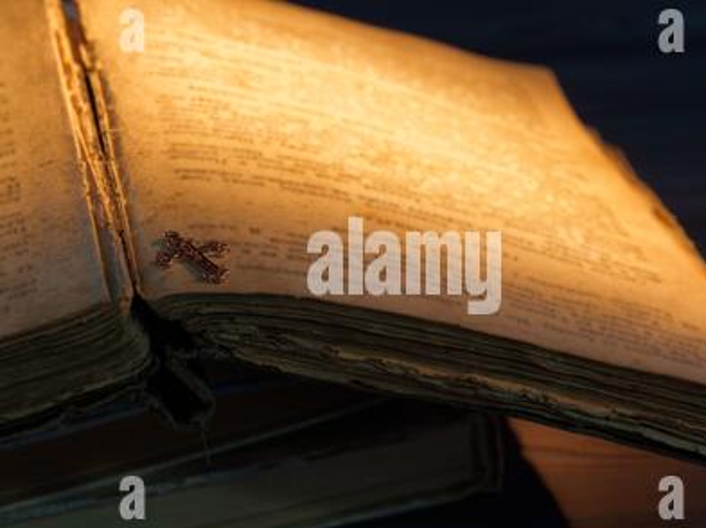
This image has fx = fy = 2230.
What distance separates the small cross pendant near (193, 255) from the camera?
63.6 cm
